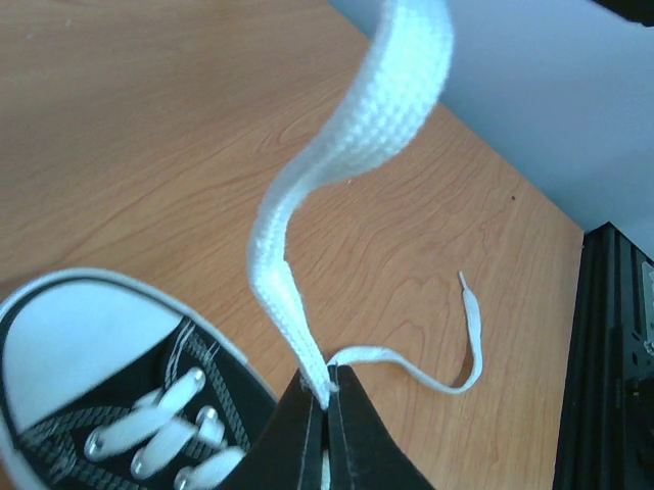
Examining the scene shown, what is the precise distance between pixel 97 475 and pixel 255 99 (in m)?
0.306

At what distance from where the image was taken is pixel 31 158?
0.228 meters

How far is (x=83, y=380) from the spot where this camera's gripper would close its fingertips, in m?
0.103

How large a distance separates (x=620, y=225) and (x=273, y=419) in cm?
66.9

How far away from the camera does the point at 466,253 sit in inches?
14.74

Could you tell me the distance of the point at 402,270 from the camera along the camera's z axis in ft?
1.049

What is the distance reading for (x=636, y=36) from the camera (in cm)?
46.3

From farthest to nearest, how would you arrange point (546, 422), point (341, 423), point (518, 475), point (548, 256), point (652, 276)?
point (652, 276)
point (548, 256)
point (546, 422)
point (518, 475)
point (341, 423)

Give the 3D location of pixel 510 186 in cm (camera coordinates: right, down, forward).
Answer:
(23.5, -7.6, 49.8)

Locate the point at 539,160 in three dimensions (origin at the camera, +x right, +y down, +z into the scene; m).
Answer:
(0.316, -0.127, 0.582)

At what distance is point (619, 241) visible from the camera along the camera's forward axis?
1.828ft

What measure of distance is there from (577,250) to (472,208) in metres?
0.172

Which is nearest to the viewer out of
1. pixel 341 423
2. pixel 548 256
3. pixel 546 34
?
pixel 341 423

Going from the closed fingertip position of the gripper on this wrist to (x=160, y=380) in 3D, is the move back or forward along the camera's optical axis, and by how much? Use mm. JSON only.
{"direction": "forward", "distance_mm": 65}

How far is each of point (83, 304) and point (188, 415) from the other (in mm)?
62

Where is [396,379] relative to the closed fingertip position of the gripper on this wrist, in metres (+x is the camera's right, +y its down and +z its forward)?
(0.047, 0.052, 0.164)

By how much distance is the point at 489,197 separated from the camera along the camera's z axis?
0.457 meters

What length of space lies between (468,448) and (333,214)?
18.9 cm

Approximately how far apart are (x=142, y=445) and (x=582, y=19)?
0.616 metres

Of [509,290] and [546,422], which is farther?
[509,290]

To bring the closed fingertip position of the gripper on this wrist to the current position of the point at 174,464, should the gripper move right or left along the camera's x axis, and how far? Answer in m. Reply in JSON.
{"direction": "left", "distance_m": 0.054}

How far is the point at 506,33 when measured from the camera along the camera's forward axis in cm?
52.5

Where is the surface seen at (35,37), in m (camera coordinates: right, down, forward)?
(-0.203, -0.148, 0.279)

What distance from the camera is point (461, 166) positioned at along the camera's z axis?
46.5 cm

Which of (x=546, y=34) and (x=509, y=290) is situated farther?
(x=546, y=34)

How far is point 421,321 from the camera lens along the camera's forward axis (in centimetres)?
29.9

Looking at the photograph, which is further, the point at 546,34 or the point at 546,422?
the point at 546,34
